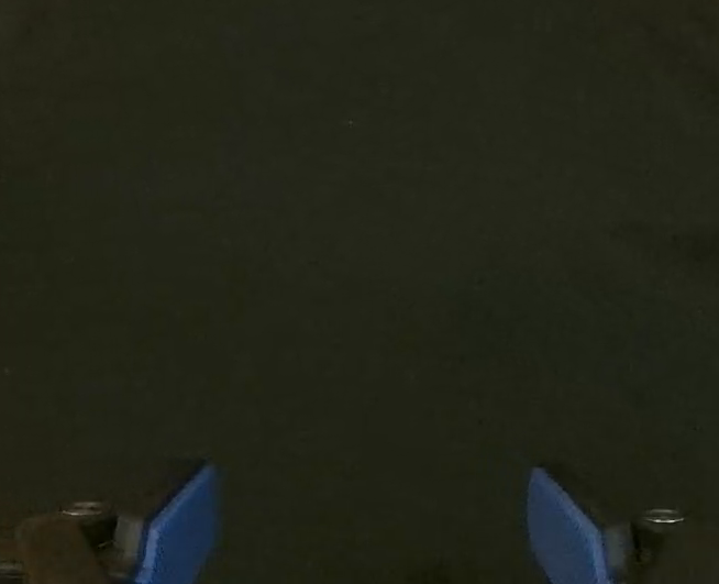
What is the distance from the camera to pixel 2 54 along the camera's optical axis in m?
0.313

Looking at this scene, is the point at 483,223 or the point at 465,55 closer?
the point at 483,223

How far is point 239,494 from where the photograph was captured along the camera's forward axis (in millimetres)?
234

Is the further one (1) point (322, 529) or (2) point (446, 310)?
(2) point (446, 310)

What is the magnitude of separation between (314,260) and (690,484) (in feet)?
0.466

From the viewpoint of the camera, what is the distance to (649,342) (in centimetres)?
26.3

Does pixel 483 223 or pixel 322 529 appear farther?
pixel 483 223

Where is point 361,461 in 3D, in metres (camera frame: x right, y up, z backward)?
(0.000, -0.050, -0.240)

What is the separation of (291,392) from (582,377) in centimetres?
9.2

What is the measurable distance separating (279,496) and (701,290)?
16.0cm

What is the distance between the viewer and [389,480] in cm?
23.8

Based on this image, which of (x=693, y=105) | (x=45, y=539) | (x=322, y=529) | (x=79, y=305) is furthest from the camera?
(x=693, y=105)

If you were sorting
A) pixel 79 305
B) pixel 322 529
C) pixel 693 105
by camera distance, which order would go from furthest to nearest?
pixel 693 105, pixel 79 305, pixel 322 529

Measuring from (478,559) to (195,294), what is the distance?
0.398ft

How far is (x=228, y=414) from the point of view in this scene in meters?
0.245

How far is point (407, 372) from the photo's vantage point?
0.255 meters

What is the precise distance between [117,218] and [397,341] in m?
0.105

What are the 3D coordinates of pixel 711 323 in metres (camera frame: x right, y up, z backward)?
(0.121, -0.011, -0.266)

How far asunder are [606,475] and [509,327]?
57 millimetres

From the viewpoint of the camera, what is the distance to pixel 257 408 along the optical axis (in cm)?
24.7

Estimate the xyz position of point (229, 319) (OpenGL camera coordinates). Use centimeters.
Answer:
(-4.1, -0.9, -26.0)

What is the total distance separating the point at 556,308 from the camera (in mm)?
267

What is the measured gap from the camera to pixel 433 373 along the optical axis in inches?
10.02
